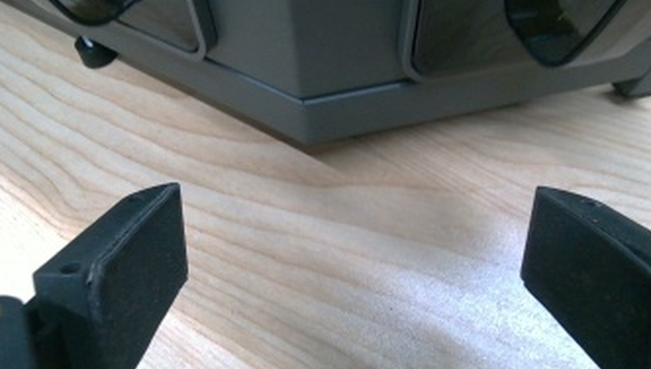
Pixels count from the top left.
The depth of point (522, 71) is 5.4 inches.
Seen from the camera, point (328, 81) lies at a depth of 4.9 inches.
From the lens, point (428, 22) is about 4.2 inches away.
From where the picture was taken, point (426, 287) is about 5.5 inches away.
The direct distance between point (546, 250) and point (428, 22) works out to 2.4 inches.
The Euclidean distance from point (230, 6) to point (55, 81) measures 5.1 inches.
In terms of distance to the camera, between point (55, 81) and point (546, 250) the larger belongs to point (55, 81).
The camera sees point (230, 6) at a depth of 4.4 inches.
